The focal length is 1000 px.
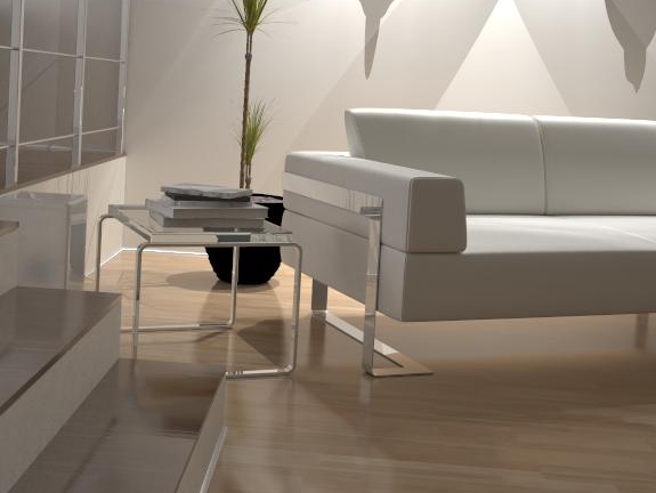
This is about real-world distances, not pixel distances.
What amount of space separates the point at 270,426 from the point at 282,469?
0.87 feet

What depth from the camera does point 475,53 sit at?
14.6 ft

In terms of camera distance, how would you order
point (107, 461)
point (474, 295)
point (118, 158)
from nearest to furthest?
point (107, 461) → point (474, 295) → point (118, 158)

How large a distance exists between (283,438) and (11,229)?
0.78m

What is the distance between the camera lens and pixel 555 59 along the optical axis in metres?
4.46

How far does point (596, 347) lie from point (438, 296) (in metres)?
0.89

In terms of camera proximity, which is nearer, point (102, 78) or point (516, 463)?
point (516, 463)

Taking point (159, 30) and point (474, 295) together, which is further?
point (159, 30)

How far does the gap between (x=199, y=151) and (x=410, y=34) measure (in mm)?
1093

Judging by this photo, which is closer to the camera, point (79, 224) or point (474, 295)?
point (79, 224)

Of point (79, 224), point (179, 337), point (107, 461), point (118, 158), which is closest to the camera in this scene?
point (107, 461)

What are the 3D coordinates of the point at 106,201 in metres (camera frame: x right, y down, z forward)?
(-0.95, -0.19, 4.23)

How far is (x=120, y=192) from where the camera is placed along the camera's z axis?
4.49 m

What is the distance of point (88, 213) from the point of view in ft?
12.9

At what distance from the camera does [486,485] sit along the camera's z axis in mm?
2151

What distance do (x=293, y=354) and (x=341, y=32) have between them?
2.06 metres

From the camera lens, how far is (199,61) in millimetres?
4477

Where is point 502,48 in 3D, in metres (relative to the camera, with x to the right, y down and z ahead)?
(0.78, -0.88, 4.45)

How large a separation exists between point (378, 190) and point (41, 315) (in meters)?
1.10

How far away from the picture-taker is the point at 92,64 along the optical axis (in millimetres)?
4487

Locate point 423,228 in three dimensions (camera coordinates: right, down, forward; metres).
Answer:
(0.25, -0.05, 2.68)

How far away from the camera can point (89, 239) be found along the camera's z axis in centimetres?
398

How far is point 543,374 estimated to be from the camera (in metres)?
3.02
